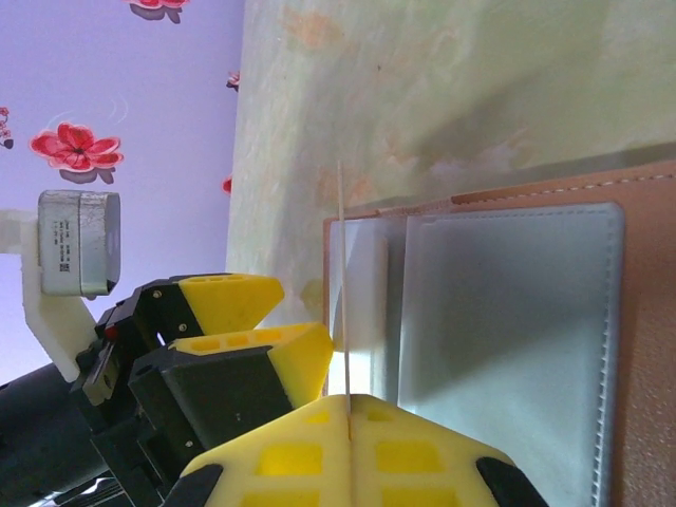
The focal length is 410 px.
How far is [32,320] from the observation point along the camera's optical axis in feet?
0.519

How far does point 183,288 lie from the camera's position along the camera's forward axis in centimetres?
25.0

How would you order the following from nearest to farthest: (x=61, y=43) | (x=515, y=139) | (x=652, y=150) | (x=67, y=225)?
(x=652, y=150) → (x=515, y=139) → (x=67, y=225) → (x=61, y=43)

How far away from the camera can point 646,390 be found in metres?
0.069

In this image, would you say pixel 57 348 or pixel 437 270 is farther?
pixel 57 348

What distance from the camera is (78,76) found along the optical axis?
609mm

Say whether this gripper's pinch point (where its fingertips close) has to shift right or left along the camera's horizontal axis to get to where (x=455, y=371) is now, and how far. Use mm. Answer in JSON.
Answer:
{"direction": "right", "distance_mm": 30}

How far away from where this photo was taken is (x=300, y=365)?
0.157 meters

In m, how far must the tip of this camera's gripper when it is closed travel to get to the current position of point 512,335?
0.042

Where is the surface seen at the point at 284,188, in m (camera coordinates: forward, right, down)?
(0.312, -0.043, -0.050)

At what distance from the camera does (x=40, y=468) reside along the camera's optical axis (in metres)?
0.167

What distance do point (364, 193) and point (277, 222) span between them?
0.160m

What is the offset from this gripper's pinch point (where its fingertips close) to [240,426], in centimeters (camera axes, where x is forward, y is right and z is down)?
(5.3, -3.8, 2.5)

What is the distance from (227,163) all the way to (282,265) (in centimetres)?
44.8

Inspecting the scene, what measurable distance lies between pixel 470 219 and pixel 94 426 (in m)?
0.155

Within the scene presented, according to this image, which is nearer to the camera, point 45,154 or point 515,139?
point 515,139

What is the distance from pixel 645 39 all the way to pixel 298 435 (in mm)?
94

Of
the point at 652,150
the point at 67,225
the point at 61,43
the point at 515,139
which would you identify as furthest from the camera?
the point at 61,43

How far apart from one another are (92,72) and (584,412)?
0.748m

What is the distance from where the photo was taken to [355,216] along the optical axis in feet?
0.612

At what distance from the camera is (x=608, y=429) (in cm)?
7.4

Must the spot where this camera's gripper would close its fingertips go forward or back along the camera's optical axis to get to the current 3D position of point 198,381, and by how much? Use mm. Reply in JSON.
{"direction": "forward", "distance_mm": 46}

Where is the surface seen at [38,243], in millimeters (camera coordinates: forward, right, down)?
(157, -117, -4)

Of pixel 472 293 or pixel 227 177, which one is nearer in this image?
pixel 472 293

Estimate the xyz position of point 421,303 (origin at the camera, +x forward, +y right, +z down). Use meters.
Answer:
(0.130, 0.026, 0.016)

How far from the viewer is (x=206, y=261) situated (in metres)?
0.690

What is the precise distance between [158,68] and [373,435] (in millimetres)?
725
